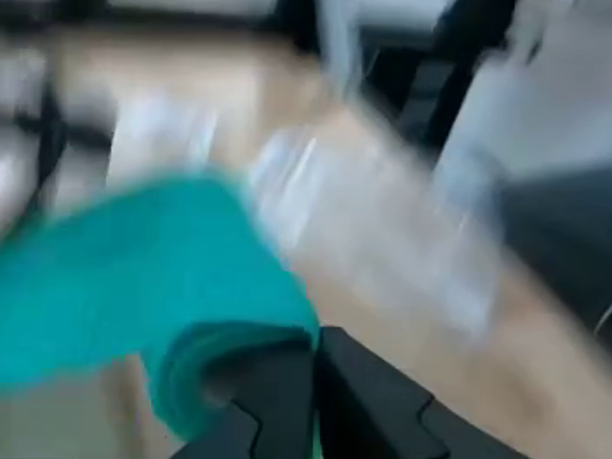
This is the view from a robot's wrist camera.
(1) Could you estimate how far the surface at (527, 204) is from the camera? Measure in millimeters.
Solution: 383
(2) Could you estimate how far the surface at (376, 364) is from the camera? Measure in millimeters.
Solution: 88
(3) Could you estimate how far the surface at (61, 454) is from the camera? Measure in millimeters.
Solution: 187
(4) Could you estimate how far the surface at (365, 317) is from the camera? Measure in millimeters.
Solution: 286
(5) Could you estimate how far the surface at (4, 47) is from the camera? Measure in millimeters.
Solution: 433
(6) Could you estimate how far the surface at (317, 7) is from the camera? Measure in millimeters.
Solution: 526
